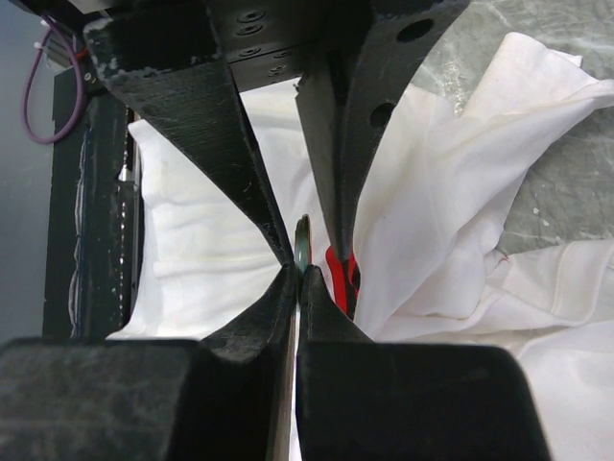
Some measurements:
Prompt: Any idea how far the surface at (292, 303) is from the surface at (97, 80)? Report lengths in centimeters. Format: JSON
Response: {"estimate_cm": 48.1}

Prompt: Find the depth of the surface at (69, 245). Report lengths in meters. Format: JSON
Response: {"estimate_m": 0.434}

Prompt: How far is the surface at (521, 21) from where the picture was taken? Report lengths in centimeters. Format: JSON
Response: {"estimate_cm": 30.0}

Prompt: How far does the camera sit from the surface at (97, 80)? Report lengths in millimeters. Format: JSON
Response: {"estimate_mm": 456}

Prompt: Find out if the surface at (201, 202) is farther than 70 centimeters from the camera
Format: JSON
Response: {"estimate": false}

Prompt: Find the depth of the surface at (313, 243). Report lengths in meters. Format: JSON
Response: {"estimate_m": 0.311}

